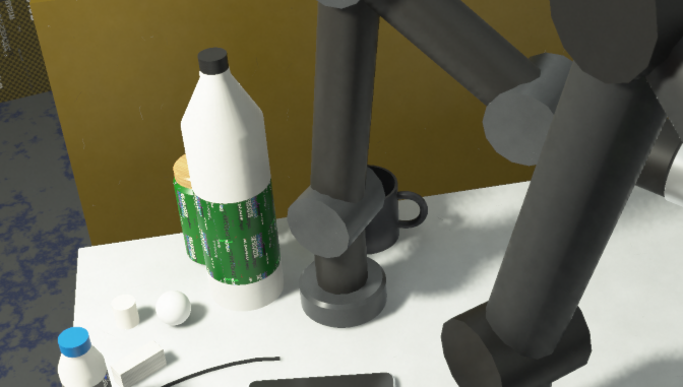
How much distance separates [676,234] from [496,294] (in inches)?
18.86

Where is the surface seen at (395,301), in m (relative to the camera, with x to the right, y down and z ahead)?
(0.063, 0.124, 1.194)

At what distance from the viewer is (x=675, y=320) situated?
3.744 feet

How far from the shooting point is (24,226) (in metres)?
2.865

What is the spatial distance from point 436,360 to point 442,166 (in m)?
0.471

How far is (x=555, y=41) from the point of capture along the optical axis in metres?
1.439

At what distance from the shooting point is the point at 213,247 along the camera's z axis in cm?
115.0

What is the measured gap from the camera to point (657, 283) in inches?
46.92

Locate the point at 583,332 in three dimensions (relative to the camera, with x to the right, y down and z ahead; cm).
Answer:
(21.4, 12.3, 91.7)

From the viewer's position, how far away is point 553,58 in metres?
0.979

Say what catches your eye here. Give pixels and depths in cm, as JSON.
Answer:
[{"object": "bottle", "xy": [86, 385], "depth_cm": 100.6}, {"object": "ball", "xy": [173, 308], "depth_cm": 115.8}]

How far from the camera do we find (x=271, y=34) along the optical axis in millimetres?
1360

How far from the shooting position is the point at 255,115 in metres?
1.082
